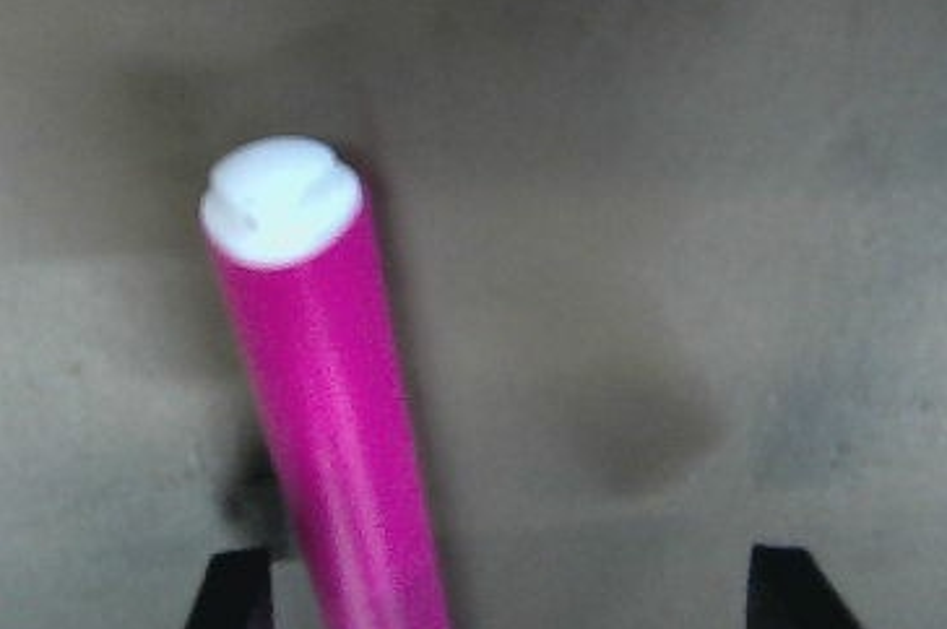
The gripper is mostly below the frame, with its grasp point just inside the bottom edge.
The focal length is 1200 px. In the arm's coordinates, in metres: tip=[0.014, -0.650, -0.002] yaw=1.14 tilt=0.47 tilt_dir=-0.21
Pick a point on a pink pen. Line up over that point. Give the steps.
Pink pen: pixel (284, 209)
Spot straight below the gripper: (505, 601)
Gap right in the picture ≈ -0.024 m
Gap up in the picture ≈ 0.074 m
Picture right, in the arm's axes = (cos(yaw), sin(yaw)) = (cos(1.14), sin(1.14)) = (0.418, 0.909)
Picture up, in the arm's axes = (-sin(yaw), cos(yaw)) = (-0.909, 0.418)
Move = gap right × picture right + gap up × picture up = -0.024 × (0.418, 0.909) + 0.074 × (-0.909, 0.418) = (-0.077, 0.009) m
New position = tip + move = (0.014, -0.650) + (-0.077, 0.009) = (-0.063, -0.641) m
Distance to move = √((-0.077)² + 0.009²) = 0.078 m
Lined up before the move (within 0.02 m)? 0.078 ≥ 0.02, so no
